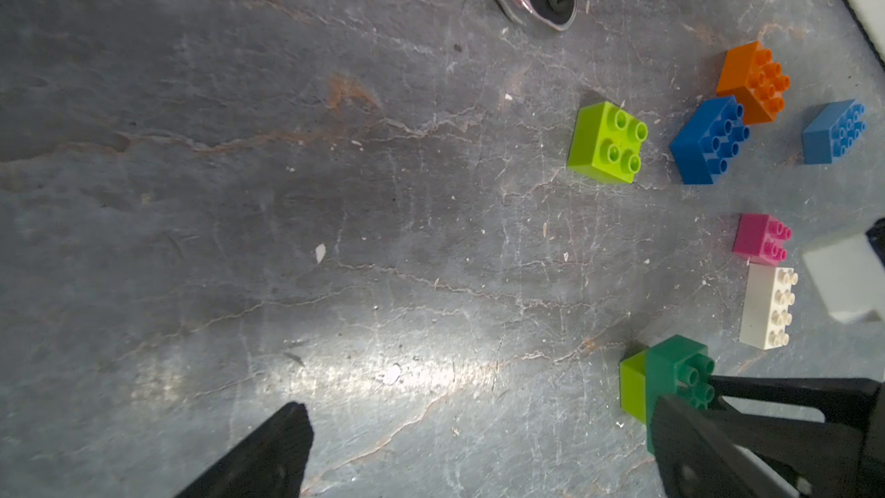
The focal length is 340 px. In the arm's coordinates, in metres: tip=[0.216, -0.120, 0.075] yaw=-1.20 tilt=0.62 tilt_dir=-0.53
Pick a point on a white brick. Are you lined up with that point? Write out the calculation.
White brick: at (767, 306)
Spot straight below the gripper: (404, 338)
Error right in the image ≈ 0.293 m
Error up in the image ≈ -0.027 m, ignoring height (the point only appears above the landing spot because of the viewpoint)
Image right, in the arm's axes = (cos(yaw), sin(yaw)) = (cos(-1.20), sin(-1.20)) = (0.362, -0.932)
Image up, in the arm's axes = (-sin(yaw), cos(yaw)) = (0.932, 0.362)
Move = error right × image right + error up × image up = 0.293 × (0.362, -0.932) + (-0.027) × (0.932, 0.362) = (0.081, -0.283) m
Goal = tip + move = (0.216, -0.120) + (0.081, -0.283) = (0.297, -0.403) m
Length of the move = √(0.081² + (-0.283)²) = 0.294 m
Lined up (within 0.02 m)? 0.294 ≥ 0.02, so no
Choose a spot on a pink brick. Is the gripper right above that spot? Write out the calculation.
Pink brick: at (761, 235)
Spot straight below the gripper: (404, 338)
Error right in the image ≈ 0.273 m
Error up in the image ≈ 0.028 m
Image right, in the arm's axes = (cos(yaw), sin(yaw)) = (cos(-1.20), sin(-1.20)) = (0.362, -0.932)
Image up, in the arm's axes = (-sin(yaw), cos(yaw)) = (0.932, 0.362)
Move = error right × image right + error up × image up = 0.273 × (0.362, -0.932) + 0.028 × (0.932, 0.362) = (0.125, -0.244) m
Goal = tip + move = (0.216, -0.120) + (0.125, -0.244) = (0.341, -0.364) m
Length of the move = √(0.125² + (-0.244)²) = 0.274 m
Lined up (within 0.02 m)? 0.274 ≥ 0.02, so no
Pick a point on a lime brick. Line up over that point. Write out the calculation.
Lime brick: at (607, 143)
Spot straight below the gripper: (404, 338)
Error right in the image ≈ 0.099 m
Error up in the image ≈ 0.083 m
Image right, in the arm's axes = (cos(yaw), sin(yaw)) = (cos(-1.20), sin(-1.20)) = (0.362, -0.932)
Image up, in the arm's axes = (-sin(yaw), cos(yaw)) = (0.932, 0.362)
Move = error right × image right + error up × image up = 0.099 × (0.362, -0.932) + 0.083 × (0.932, 0.362) = (0.113, -0.062) m
Goal = tip + move = (0.216, -0.120) + (0.113, -0.062) = (0.329, -0.182) m
Length of the move = √(0.113² + (-0.062)²) = 0.129 m
Lined up already (within 0.02 m)? 0.129 ≥ 0.02, so no
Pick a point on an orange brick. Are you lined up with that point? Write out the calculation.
Orange brick: at (752, 80)
Spot straight below the gripper: (404, 338)
Error right in the image ≈ 0.235 m
Error up in the image ≈ 0.130 m
Image right, in the arm's axes = (cos(yaw), sin(yaw)) = (cos(-1.20), sin(-1.20)) = (0.362, -0.932)
Image up, in the arm's axes = (-sin(yaw), cos(yaw)) = (0.932, 0.362)
Move = error right × image right + error up × image up = 0.235 × (0.362, -0.932) + 0.130 × (0.932, 0.362) = (0.206, -0.172) m
Goal = tip + move = (0.216, -0.120) + (0.206, -0.172) = (0.422, -0.292) m
Length of the move = √(0.206² + (-0.172)²) = 0.268 m
Lined up (within 0.02 m)? 0.268 ≥ 0.02, so no
